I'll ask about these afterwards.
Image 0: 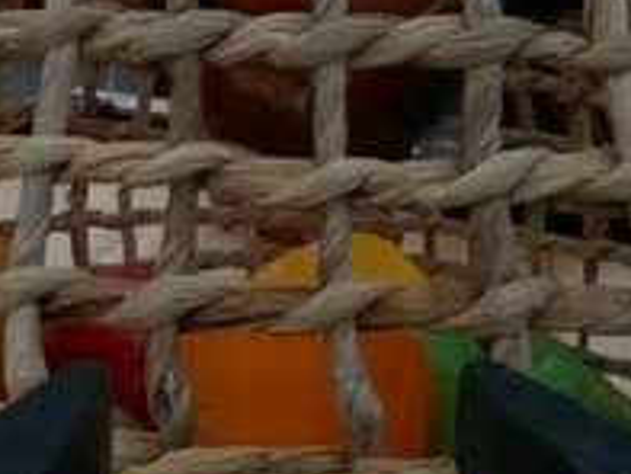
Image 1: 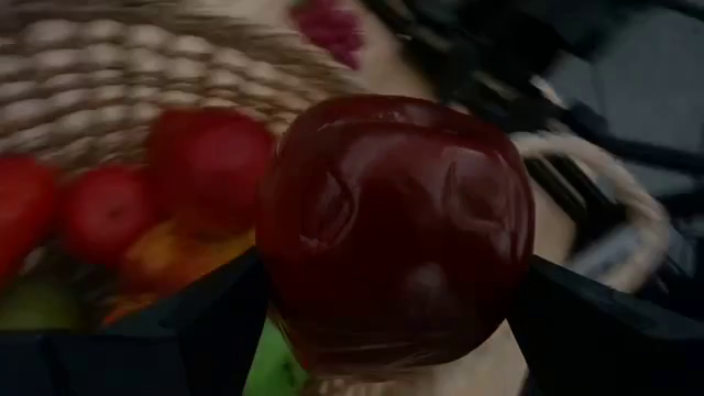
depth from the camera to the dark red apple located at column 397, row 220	7.8 cm.
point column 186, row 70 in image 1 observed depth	23.5 cm.
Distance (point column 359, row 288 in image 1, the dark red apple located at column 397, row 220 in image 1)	1.8 cm.
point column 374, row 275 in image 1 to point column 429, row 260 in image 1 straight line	1.3 cm.
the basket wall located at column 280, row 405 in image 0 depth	15.1 cm.
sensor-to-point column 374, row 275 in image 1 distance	8.1 cm.
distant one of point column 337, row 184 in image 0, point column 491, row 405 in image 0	Point column 337, row 184 in image 0.
